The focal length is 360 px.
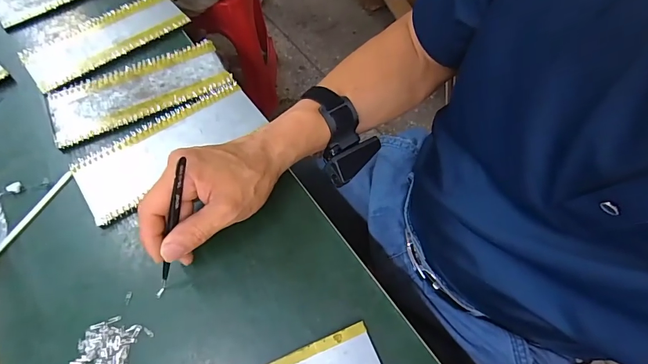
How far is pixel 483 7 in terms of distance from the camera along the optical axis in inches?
10.48

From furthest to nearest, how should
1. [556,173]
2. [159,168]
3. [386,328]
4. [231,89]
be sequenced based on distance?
[231,89] → [159,168] → [386,328] → [556,173]

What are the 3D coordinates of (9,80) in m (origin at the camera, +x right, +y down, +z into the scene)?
(-0.379, -0.122, 0.434)

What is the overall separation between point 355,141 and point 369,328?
185 millimetres

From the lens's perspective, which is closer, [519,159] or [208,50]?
[519,159]

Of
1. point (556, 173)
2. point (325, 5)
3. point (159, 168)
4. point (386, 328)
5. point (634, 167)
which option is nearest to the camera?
point (634, 167)

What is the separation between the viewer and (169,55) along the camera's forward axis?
45.1 cm

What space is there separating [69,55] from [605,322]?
2.010ft

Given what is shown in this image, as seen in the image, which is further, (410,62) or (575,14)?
(410,62)

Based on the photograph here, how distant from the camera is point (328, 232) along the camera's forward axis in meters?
0.35

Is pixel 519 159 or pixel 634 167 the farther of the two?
pixel 519 159

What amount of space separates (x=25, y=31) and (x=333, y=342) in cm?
54.4

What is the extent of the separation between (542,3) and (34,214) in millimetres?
462

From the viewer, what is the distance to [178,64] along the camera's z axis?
0.45 m

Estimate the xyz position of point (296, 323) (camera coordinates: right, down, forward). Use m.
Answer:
(-0.024, 0.123, 0.312)

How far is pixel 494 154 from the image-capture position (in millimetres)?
317

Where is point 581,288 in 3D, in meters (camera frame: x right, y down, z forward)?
(0.187, 0.078, 0.261)

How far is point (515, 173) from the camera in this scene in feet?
0.96

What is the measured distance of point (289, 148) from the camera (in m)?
0.34

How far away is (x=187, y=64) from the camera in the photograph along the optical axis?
44.7cm

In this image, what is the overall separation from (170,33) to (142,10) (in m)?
0.06

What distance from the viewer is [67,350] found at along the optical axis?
30.0 centimetres

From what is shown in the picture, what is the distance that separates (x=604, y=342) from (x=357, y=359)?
0.606ft
